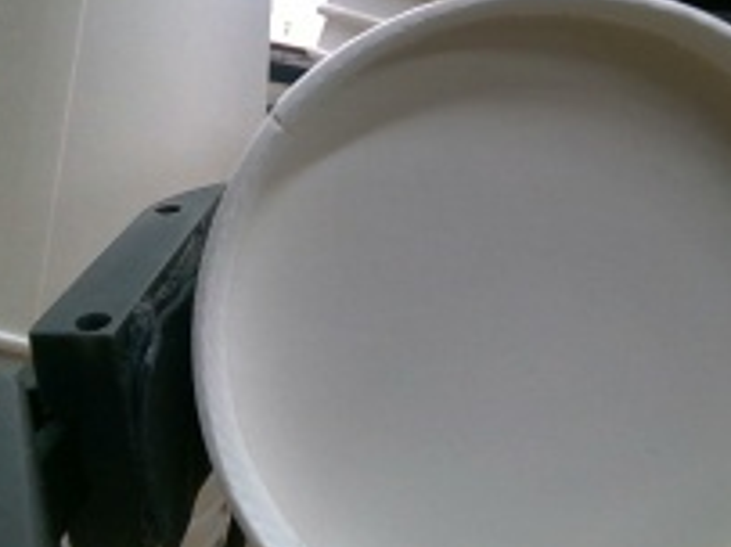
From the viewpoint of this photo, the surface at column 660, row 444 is 8 centimeters away.
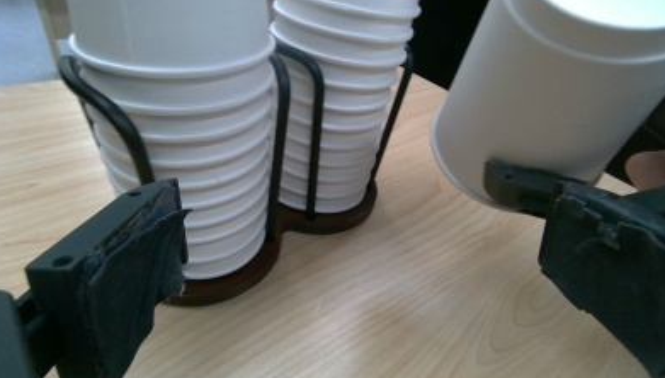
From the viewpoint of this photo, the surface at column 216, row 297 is 21 centimeters away.
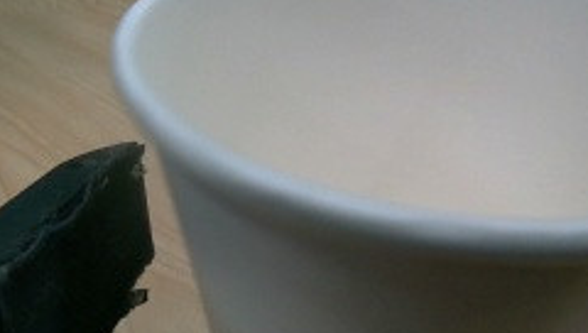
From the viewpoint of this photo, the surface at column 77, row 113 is 26 centimeters away.
